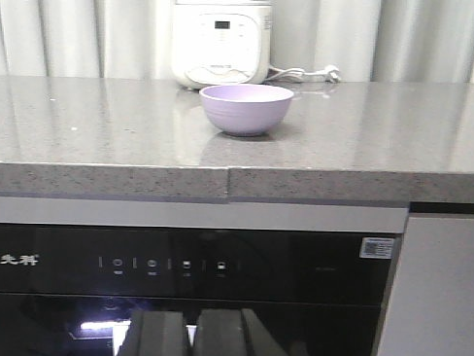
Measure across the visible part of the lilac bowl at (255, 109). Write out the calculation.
Physical size ~ 11.7 cm
Edges: (204, 109), (287, 109)
Size in the image = 287 - 204 = 83 px
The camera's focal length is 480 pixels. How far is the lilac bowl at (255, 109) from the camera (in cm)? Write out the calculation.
Depth = focal length * physical size / size in the image = 480 * 11.7 / 83 = 67.7 cm
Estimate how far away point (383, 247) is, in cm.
62.3
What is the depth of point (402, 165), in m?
0.585
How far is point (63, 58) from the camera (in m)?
1.183
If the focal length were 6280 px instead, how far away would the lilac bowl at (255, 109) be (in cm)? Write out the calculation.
Depth = focal length * physical size / size in the image = 6280 * 11.7 / 83 = 885.3 cm
